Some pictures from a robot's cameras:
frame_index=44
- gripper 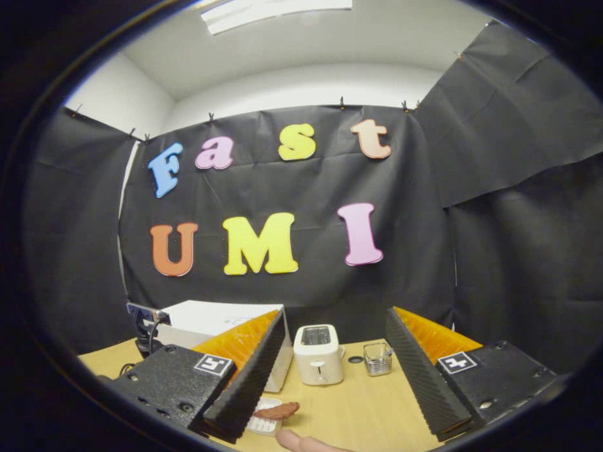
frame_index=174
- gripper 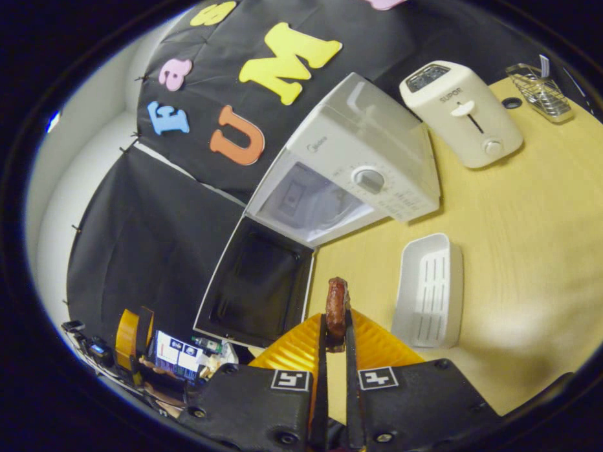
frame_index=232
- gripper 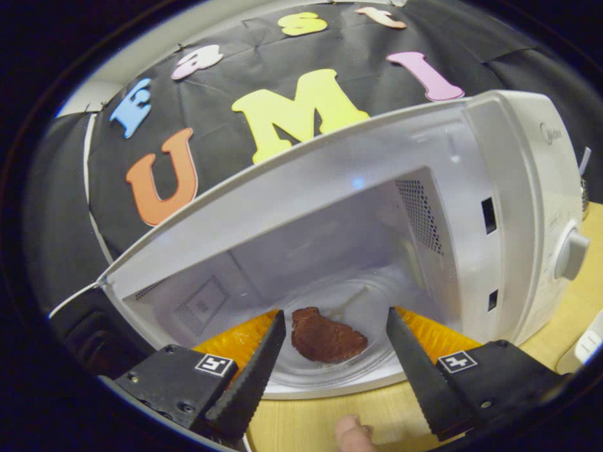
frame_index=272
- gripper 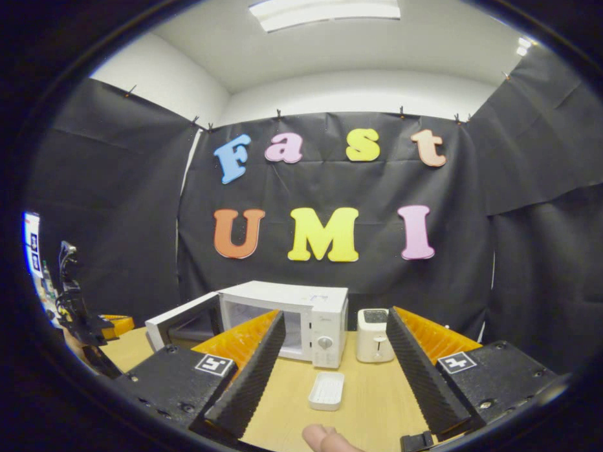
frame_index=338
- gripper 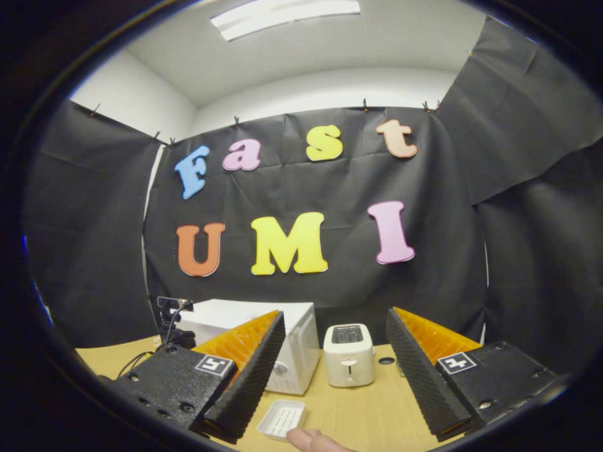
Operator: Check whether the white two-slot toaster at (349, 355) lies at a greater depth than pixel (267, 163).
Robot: no
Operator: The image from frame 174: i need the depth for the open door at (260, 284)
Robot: Roughly 458 millimetres.
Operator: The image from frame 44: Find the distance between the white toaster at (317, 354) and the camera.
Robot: 472 millimetres.
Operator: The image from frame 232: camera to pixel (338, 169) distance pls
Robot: About 90 millimetres from the camera.
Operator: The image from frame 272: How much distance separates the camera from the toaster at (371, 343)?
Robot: I'd estimate 527 millimetres.
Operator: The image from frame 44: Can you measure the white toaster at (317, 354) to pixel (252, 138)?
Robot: 1188 millimetres or so.
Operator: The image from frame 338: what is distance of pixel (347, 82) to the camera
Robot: 1430 millimetres.
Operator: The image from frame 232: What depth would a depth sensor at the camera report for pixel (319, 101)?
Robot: 511 millimetres from the camera.
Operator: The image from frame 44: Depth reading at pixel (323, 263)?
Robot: About 923 millimetres.
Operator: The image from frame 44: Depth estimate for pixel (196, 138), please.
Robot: It's 1061 millimetres away.
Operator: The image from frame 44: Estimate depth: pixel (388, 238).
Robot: Approximately 918 millimetres.
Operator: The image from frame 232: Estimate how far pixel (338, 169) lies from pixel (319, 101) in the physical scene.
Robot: About 574 millimetres.
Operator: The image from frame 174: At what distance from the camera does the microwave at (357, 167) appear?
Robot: Around 257 millimetres.
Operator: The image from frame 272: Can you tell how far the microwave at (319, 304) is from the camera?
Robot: I'd estimate 565 millimetres.
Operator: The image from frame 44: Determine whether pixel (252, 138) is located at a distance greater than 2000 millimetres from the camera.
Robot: no
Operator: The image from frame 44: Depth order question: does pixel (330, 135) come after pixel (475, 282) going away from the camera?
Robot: yes
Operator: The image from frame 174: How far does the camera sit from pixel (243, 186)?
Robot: Around 1097 millimetres.
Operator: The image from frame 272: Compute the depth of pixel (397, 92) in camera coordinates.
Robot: Roughly 1302 millimetres.
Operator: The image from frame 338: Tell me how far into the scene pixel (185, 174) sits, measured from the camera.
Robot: 1129 millimetres from the camera.
